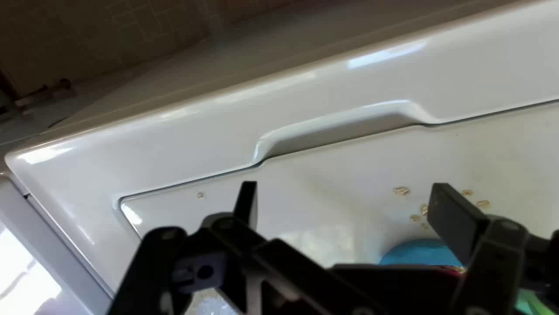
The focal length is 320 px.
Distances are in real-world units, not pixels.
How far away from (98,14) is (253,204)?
1264 millimetres

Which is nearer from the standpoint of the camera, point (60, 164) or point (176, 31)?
point (60, 164)

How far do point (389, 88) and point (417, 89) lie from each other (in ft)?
0.071

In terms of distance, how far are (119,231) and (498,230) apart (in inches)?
15.08

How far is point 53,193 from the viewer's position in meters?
0.358

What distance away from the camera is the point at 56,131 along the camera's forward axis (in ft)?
1.074

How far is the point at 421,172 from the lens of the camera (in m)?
0.289

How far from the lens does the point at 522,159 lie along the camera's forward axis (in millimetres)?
271

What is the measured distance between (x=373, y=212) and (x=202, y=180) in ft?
0.570

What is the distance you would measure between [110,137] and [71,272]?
0.825 feet

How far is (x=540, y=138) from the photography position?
0.261m

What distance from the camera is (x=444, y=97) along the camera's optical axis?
256 mm

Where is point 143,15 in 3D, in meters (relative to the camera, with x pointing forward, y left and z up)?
(1.090, 0.469, 0.486)

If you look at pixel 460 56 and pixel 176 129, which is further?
pixel 176 129

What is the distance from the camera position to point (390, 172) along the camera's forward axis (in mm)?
293

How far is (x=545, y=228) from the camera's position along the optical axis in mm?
299

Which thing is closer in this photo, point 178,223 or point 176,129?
point 176,129

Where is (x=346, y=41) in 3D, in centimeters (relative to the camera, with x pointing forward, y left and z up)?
(26.1, -5.3, 9.6)

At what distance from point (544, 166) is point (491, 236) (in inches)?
8.82

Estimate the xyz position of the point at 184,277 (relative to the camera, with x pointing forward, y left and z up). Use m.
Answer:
(0.109, 0.033, -0.040)

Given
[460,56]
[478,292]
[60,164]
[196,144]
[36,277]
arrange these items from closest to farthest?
1. [478,292]
2. [460,56]
3. [196,144]
4. [60,164]
5. [36,277]

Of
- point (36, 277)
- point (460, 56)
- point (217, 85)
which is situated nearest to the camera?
point (460, 56)

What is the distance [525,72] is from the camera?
23.8 centimetres
